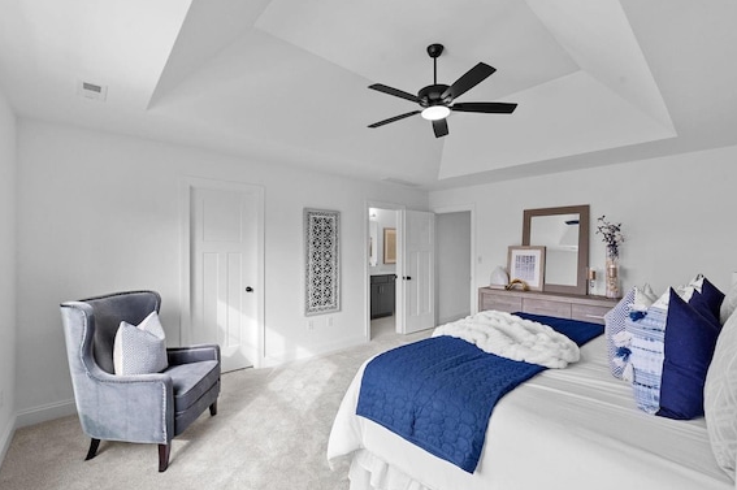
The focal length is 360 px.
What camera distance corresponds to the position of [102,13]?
1721 mm

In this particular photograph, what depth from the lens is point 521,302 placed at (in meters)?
4.32

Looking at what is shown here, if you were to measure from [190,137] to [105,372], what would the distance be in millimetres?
1998

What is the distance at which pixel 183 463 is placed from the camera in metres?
2.18

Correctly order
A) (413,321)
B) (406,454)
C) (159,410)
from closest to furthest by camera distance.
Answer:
1. (406,454)
2. (159,410)
3. (413,321)

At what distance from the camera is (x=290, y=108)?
321 centimetres

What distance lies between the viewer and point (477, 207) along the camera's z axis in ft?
17.2

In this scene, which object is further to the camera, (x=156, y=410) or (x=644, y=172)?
(x=644, y=172)

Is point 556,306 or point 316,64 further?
point 556,306

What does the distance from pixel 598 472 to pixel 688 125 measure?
2.98 meters

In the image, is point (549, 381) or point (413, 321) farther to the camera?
point (413, 321)

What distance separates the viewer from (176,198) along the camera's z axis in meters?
3.40

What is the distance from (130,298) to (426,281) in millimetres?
3992

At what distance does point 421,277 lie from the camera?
18.2 ft

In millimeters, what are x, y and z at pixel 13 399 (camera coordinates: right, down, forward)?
(-2600, 1135, 2607)

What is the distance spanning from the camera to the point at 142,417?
2135 millimetres

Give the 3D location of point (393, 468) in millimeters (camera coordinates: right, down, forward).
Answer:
(119, 1072, 1690)

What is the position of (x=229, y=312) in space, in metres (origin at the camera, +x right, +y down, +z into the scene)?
(-1.47, 0.72, 3.76)

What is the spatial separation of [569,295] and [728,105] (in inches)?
87.8

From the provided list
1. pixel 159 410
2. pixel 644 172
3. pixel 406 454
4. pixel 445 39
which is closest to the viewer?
pixel 406 454

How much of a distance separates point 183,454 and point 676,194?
4914 mm

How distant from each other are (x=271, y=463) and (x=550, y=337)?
6.05 feet

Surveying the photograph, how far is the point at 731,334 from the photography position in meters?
1.03
